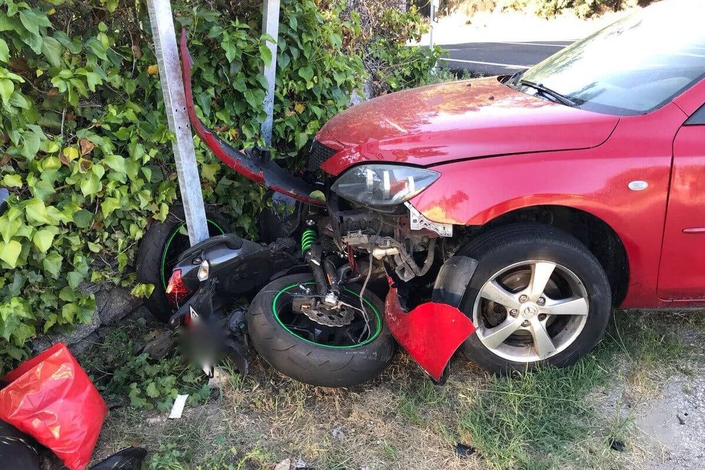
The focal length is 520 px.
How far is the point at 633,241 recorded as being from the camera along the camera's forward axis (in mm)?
2576

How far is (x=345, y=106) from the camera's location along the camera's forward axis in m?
4.14

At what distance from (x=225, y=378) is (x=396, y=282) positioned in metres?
1.09

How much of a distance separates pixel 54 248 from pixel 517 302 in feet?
7.88

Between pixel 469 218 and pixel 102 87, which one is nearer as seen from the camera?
pixel 469 218

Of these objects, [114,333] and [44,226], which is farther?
[114,333]

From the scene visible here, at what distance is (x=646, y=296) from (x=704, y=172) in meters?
0.69

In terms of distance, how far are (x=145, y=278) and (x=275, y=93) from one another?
1553 mm

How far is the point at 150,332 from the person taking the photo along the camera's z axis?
328 centimetres

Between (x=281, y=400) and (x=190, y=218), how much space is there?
1.19 metres

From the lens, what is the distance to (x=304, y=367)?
2.61 meters

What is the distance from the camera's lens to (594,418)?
2621mm

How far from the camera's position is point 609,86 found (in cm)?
288

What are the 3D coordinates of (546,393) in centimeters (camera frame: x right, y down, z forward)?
(100, 82, 270)

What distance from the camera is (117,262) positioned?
10.2ft

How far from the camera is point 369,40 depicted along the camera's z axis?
586 cm

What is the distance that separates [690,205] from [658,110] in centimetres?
48

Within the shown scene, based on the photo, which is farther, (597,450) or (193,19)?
(193,19)

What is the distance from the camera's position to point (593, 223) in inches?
107

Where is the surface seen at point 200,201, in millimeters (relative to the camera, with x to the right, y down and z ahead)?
(-921, -204, 3156)

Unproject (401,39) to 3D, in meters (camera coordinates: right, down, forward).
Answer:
(0.58, -2.33, 6.22)
